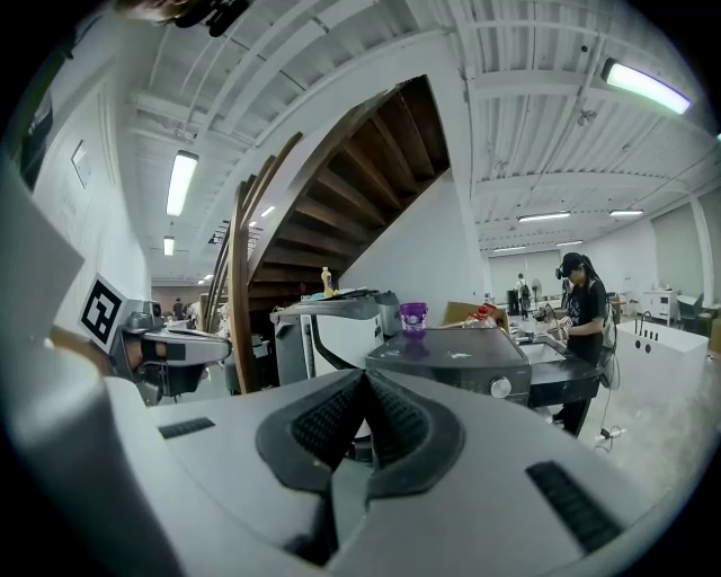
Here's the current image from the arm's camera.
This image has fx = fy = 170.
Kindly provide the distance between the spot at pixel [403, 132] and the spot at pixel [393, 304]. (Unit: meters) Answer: Around 1.593 meters.
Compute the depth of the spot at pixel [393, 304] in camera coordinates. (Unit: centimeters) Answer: Around 170.2 centimeters.
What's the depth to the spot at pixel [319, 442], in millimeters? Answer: Around 61 millimeters.
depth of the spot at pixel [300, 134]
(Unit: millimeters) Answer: Around 1029 millimeters.
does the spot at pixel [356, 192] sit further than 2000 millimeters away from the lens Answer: No.
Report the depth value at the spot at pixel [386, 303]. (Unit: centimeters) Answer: Around 162.5 centimeters.
